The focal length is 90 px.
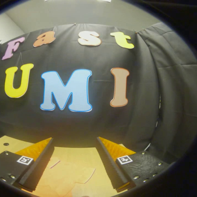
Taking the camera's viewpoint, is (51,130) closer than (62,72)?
Yes

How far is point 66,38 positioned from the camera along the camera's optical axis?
0.654m

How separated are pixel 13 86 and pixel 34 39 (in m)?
0.663

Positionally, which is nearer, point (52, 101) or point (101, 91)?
point (52, 101)

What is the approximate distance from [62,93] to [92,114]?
26.2 cm

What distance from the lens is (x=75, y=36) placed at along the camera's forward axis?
68.0 centimetres

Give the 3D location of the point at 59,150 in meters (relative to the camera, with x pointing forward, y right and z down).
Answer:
(0.502, -0.264, 0.450)

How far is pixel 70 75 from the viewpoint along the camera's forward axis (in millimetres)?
593

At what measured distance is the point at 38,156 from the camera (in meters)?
0.063

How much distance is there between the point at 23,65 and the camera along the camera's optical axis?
0.518 meters

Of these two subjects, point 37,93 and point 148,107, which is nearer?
point 37,93

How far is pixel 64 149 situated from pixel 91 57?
0.871 m

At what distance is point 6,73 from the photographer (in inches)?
17.32

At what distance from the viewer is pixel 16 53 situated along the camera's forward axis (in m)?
0.501

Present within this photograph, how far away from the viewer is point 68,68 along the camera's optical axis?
602mm

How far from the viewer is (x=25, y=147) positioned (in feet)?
1.268

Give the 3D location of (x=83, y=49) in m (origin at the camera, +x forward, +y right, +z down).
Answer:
(0.664, -0.102, -0.493)

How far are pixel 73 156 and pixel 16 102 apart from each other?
2.126 ft

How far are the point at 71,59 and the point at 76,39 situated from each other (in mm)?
318

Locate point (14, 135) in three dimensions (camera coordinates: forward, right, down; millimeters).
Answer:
(420, -693, 371)

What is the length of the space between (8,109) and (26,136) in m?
0.302
